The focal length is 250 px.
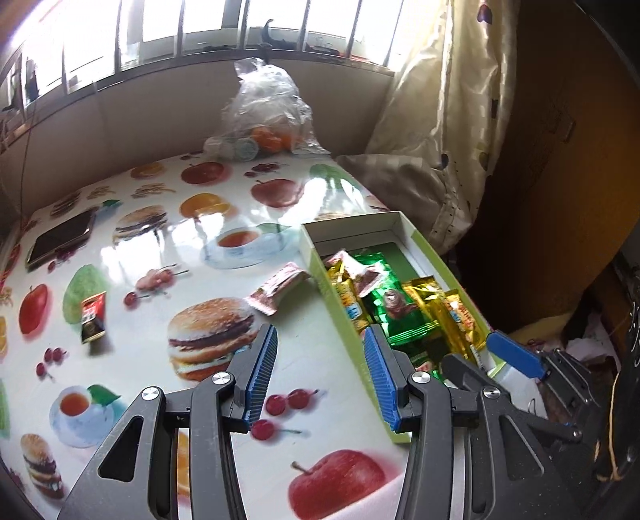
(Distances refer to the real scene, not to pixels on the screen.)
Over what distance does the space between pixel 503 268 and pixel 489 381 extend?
0.869m

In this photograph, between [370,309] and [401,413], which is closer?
[401,413]

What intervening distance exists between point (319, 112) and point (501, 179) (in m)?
0.592

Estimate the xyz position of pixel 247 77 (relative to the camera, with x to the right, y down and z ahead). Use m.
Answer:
(-0.123, -0.330, 0.317)

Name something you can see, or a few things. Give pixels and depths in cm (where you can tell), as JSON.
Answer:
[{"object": "phone", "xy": [62, 238]}, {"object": "small red-black sachet", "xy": [93, 316]}, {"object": "box", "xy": [351, 224], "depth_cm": 30.5}, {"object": "pink wrapped snack", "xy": [278, 288], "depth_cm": 23.6}, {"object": "curtain", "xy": [436, 132], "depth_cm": 53.3}]

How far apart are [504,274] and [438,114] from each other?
62.2cm

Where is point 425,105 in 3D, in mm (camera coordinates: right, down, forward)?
(306, -467, 543)

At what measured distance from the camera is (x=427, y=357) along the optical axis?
21.3 centimetres

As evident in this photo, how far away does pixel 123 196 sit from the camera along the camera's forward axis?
320 mm

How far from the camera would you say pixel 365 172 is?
24.23 inches

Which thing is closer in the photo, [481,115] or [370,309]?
[370,309]

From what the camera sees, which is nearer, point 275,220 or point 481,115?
point 275,220

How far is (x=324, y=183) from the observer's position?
0.408 meters

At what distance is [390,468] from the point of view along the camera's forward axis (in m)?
0.154

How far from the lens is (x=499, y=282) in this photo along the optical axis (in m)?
0.756

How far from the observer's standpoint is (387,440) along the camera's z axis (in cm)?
17.2

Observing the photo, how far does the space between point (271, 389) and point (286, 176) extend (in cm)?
34.3

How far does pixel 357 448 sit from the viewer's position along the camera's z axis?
166 millimetres
